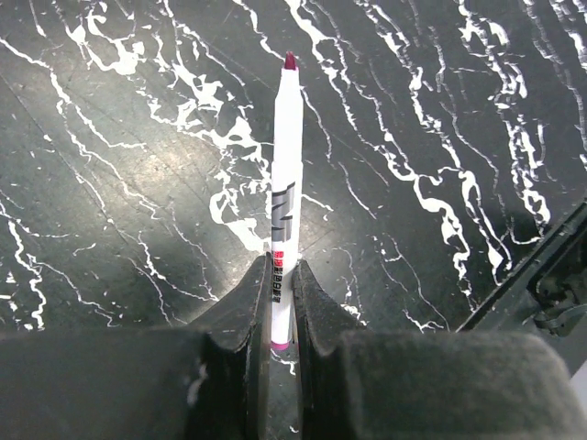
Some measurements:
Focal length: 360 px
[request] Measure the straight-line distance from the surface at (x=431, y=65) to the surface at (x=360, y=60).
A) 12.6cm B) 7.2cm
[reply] B) 7.2cm
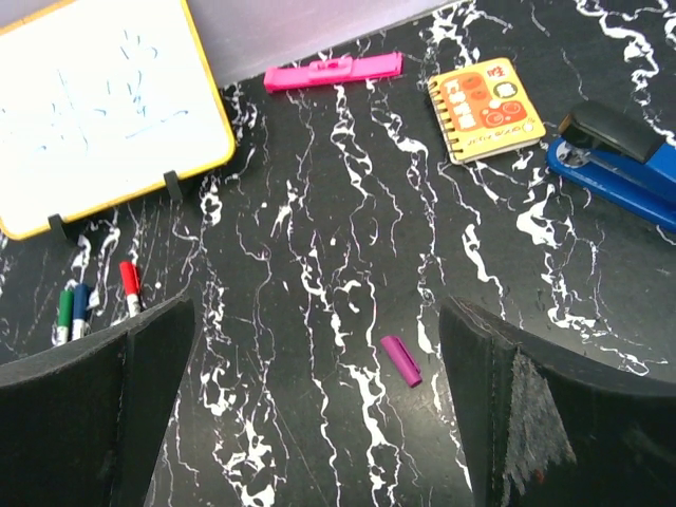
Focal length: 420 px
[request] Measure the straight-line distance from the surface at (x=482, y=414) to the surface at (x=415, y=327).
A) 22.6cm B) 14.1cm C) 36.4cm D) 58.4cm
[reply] A) 22.6cm
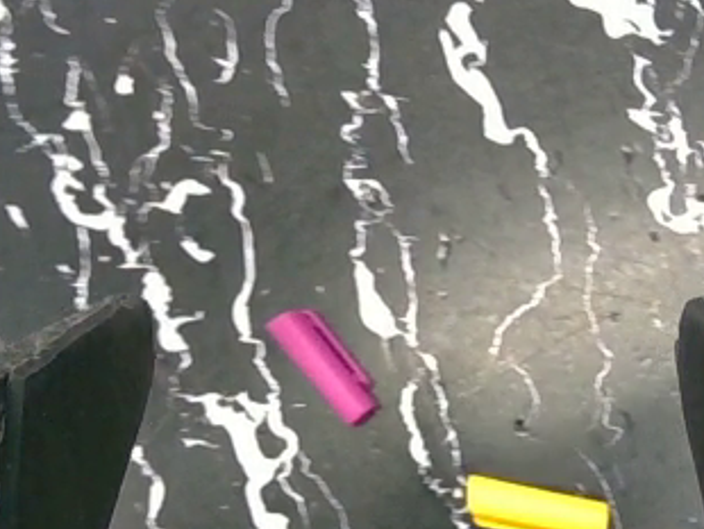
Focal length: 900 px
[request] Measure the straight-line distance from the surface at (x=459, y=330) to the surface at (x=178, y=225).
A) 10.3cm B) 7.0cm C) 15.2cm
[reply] A) 10.3cm
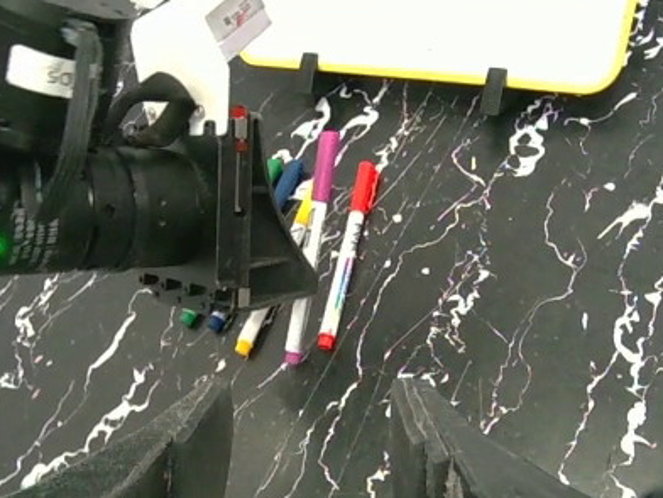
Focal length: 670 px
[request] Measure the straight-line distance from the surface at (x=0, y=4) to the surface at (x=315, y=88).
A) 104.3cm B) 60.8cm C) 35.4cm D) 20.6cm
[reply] C) 35.4cm
